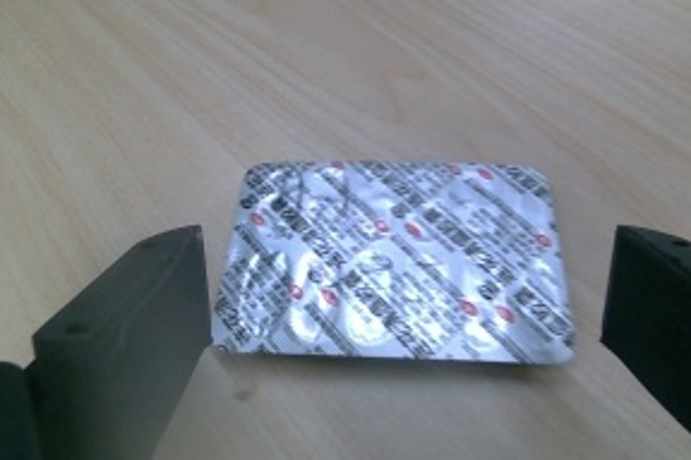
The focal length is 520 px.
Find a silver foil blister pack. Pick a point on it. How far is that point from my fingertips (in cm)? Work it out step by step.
Where the fingertips would meet: at (402, 250), depth: about 11.2 cm
Silver foil blister pack: at (392, 262), depth: about 13.2 cm
Ahead = object depth - fingertip depth = 13.2 - 11.2 = 2.0 cm
Right of the fingertips: about -0.1 cm
Down from the fingertips: about 0.4 cm
Straight-line distance = sqrt(ahead^2 + right^2 + down^2) = sqrt(2.0^2 + (-0.1)^2 + 0.4^2) = 2.0 cm
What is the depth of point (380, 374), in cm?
12.7
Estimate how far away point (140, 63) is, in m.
0.197
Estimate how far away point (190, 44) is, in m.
0.202
